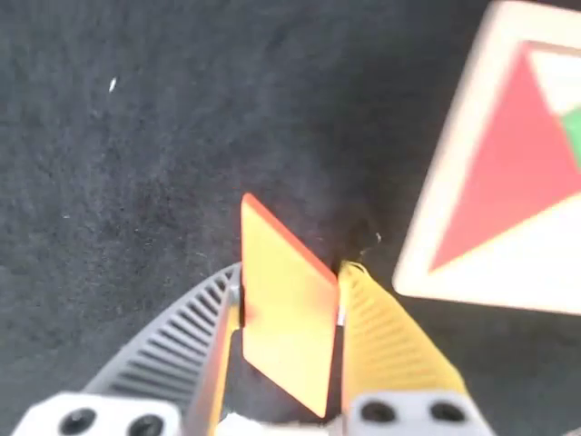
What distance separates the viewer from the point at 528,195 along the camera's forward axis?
0.531 feet

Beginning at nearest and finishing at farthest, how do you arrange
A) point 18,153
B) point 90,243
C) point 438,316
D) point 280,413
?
point 18,153 → point 90,243 → point 438,316 → point 280,413

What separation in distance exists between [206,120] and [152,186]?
0.036 m

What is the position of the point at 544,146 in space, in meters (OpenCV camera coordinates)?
(0.096, -0.024, 0.151)

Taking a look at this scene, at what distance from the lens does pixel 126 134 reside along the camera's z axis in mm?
152

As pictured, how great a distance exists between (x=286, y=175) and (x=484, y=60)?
0.258 ft

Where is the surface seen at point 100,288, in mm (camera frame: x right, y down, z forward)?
(-82, 35, 189)

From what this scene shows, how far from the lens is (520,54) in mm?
136

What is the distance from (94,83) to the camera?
0.468 feet

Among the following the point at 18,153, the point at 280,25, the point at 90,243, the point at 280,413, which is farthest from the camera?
the point at 280,413

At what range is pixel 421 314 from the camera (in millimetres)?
201

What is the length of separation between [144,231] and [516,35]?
15.3 centimetres

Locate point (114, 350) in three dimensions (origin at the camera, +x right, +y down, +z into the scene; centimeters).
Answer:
(-8.4, 6.9, 20.9)

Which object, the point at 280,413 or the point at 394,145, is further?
the point at 280,413

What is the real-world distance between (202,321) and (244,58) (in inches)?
3.42

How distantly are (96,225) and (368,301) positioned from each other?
0.386 feet

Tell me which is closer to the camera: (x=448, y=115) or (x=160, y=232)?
(x=448, y=115)

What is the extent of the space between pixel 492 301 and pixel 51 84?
0.202m

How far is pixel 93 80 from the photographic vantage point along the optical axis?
142 mm

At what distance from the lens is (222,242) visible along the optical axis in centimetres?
17.7

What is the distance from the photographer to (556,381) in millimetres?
229

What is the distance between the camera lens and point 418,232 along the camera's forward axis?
17.3 cm

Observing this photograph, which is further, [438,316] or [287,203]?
[438,316]
